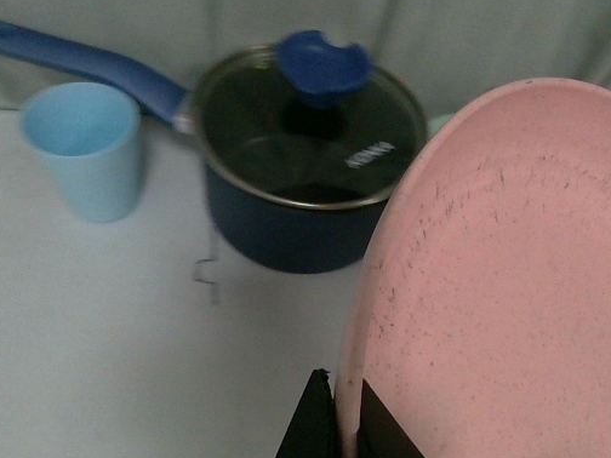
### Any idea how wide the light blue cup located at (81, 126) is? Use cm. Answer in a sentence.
To grasp the light blue cup located at (81, 126), the gripper must open about 7.0 cm.

